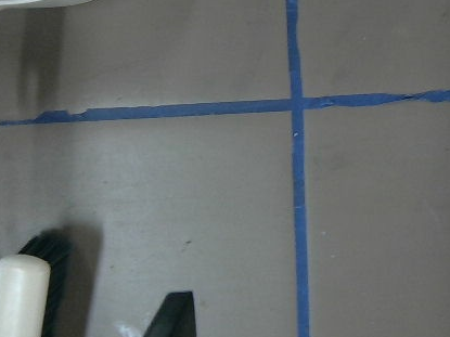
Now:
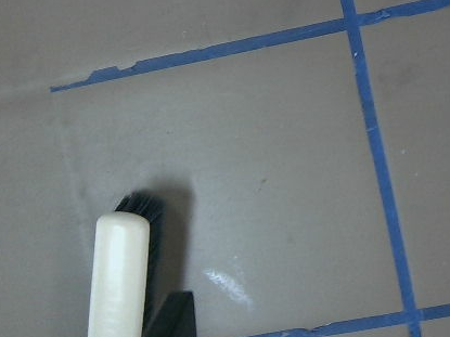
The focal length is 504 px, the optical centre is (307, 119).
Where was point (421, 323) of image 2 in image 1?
out of view
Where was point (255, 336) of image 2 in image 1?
out of view
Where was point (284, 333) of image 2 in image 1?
out of view
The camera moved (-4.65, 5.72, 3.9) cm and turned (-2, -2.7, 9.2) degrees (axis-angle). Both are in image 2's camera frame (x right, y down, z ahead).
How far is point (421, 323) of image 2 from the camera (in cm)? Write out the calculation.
In image 1: out of view, so can't triangulate
Estimated depth ≈ 39.3 cm
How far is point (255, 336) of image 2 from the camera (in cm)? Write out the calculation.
In image 1: out of view, so can't triangulate
Estimated depth ≈ 40.4 cm
